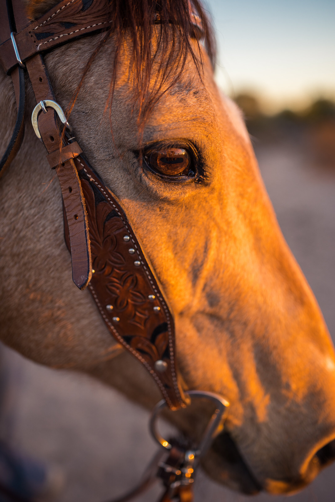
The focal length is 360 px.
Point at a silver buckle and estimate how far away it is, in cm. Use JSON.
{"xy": [44, 110], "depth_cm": 29.2}
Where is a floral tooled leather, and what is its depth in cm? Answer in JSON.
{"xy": [129, 285], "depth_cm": 33.0}
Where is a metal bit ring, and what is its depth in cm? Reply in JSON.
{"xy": [209, 428], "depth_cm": 39.0}
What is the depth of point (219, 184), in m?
0.33
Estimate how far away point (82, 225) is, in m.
0.30
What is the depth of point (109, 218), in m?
0.31
